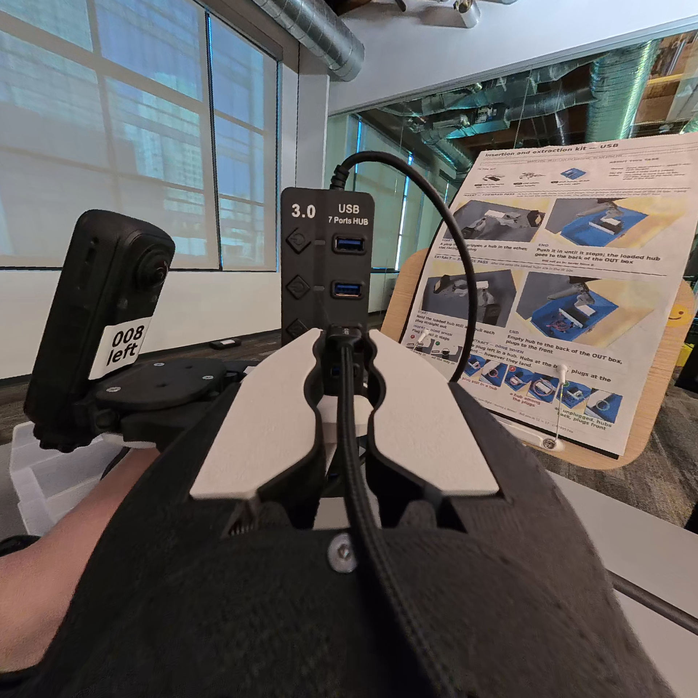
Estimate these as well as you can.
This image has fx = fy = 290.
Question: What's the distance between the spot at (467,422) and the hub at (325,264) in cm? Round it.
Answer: 10 centimeters

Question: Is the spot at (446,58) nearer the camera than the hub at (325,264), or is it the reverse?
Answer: the hub at (325,264)

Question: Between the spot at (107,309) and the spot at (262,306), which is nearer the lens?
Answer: the spot at (107,309)

